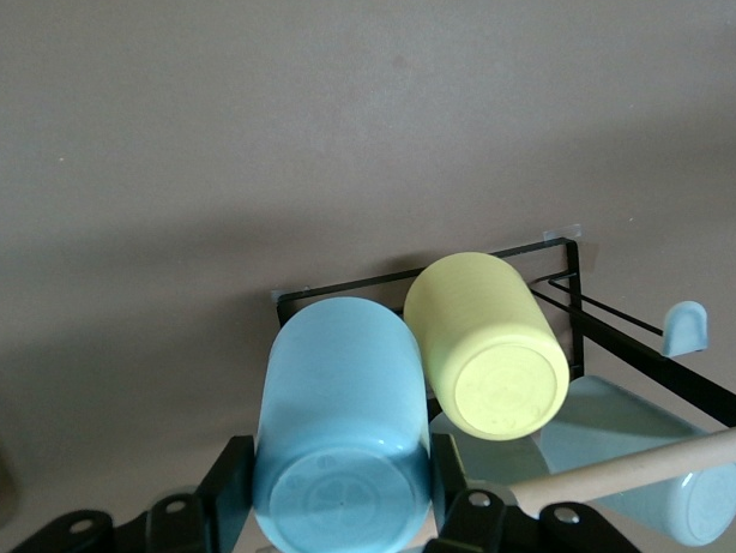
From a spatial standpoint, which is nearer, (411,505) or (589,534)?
(589,534)

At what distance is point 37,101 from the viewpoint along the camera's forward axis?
0.943 ft

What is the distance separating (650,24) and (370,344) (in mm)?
329

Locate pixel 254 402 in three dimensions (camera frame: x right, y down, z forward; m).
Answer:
(-0.087, 0.097, 0.357)

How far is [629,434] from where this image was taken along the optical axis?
0.247 metres

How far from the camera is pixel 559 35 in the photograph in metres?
0.326

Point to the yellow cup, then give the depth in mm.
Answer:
(490, 348), 193 mm

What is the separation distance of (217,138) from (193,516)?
0.255m

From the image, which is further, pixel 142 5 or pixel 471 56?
pixel 471 56

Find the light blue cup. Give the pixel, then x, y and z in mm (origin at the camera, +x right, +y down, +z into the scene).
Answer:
(342, 437), at (-8, 47, 137)

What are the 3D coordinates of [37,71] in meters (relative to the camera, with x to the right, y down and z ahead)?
(-0.201, -0.125, 0.284)

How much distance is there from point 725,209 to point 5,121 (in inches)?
20.88

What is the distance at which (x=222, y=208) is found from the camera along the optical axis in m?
0.319

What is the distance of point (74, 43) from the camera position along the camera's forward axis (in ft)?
0.930

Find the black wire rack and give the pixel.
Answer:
(574, 289)

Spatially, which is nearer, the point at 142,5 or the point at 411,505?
the point at 411,505

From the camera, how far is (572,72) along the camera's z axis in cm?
33.4

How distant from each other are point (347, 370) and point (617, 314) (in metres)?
0.293

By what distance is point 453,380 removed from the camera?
196 mm

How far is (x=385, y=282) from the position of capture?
0.348 meters
